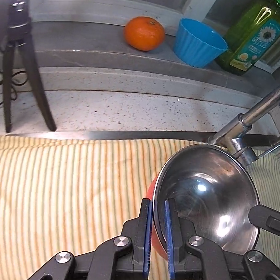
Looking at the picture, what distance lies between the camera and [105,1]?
0.312 metres

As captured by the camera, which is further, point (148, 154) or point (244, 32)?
point (244, 32)

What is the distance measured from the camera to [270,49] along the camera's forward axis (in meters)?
0.506

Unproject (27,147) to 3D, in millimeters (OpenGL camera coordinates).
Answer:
(-166, -7, -245)

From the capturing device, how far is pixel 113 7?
32.7cm

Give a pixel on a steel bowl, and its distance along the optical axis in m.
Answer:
(205, 194), 0.178 m

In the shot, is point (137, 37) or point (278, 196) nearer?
point (137, 37)

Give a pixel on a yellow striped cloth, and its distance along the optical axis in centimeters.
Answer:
[39,191], 21.4 centimeters

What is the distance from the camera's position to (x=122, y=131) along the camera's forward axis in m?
0.333

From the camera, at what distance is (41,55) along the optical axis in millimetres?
274

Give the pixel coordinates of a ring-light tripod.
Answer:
(32,72)

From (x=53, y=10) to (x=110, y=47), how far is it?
0.163 m

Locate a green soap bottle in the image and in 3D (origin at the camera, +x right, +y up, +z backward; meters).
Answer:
(258, 34), at (0.239, 0.232, -0.297)

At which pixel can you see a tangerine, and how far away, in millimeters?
(144, 33), 292 millimeters

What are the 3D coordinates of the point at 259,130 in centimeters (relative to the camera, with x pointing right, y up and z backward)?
(35.1, 3.5, -48.0)

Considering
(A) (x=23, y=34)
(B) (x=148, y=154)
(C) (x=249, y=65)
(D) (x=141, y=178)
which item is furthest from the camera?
(C) (x=249, y=65)

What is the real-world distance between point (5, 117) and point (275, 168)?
22.08 inches

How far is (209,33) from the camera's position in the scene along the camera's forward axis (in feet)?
1.174

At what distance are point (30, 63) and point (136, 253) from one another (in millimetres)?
228

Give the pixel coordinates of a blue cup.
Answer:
[198, 43]

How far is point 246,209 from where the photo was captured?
15.5 centimetres

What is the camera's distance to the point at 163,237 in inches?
4.37

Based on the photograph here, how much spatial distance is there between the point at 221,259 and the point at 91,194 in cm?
20.1
